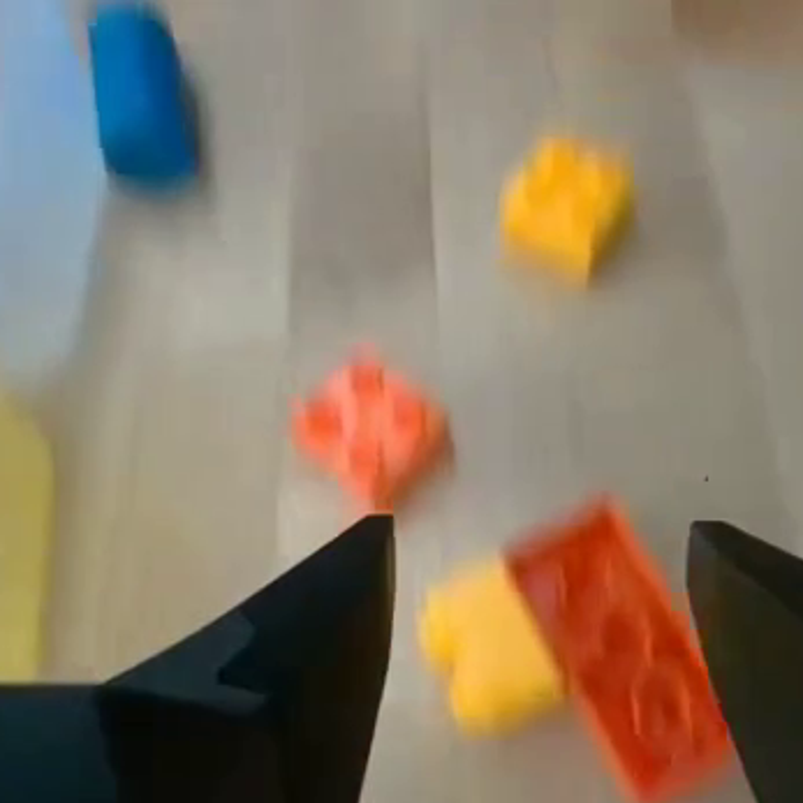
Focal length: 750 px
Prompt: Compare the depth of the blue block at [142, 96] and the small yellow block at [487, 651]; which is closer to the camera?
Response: The small yellow block.

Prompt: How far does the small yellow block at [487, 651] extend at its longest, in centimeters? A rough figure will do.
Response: 4 centimeters.

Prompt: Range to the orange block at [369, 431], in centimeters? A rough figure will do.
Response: 20 centimeters.

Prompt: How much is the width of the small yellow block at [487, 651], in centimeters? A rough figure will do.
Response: 2 centimeters.

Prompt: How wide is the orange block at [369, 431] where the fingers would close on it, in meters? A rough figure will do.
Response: 0.04 meters.

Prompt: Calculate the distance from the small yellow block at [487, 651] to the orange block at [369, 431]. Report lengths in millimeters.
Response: 66 millimeters.

